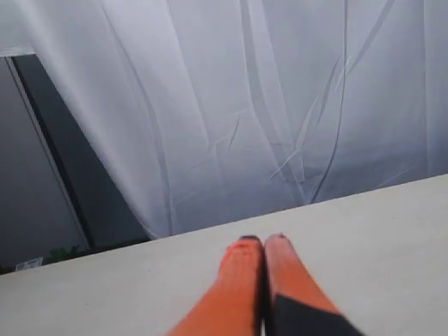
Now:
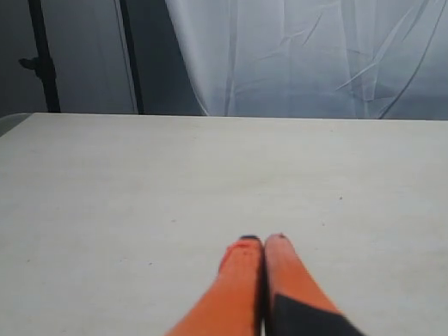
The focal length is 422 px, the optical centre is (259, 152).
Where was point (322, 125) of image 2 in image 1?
[263, 223]
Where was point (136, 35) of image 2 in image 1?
[65, 157]
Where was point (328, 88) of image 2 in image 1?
[262, 179]
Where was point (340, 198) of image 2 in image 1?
hidden
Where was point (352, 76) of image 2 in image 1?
[280, 165]
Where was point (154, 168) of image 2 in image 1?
[108, 323]
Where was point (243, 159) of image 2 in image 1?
[195, 287]
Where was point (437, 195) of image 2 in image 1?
[378, 286]
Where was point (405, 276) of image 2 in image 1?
out of view
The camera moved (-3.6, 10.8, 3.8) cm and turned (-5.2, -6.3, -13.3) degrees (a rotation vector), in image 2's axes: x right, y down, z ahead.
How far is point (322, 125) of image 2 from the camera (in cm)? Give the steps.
In image 1: (263, 223)
Lens distortion: small
With the camera's turn undone = (263, 223) rotated by (5.2, 6.3, 13.3) degrees = (297, 189)
Disparity in y = 189 - 125 = 64 px
Pixels from centre = 189 - 152 = 37 px
Depth = (focal length * move down - pixels from centre * move ahead) / disparity = (422 * 10.8 - 37 * 3.8) / 64 = (4557.6 - 140.6) / 64 = 4417 / 64 = 69.0 cm
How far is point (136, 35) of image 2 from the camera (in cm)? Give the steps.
In image 1: (65, 157)
Lens distortion: small
With the camera's turn undone = (65, 157) rotated by (5.2, 6.3, 13.3) degrees = (125, 81)
Disparity in y = 81 - 35 = 46 px
Pixels from centre = 81 - 152 = -71 px
Depth = (focal length * move down - pixels from centre * move ahead) / disparity = (422 * 10.8 - (-71) * 3.8) / 46 = (4557.6 - (-269.8)) / 46 = 4827.4 / 46 = 104.9 cm
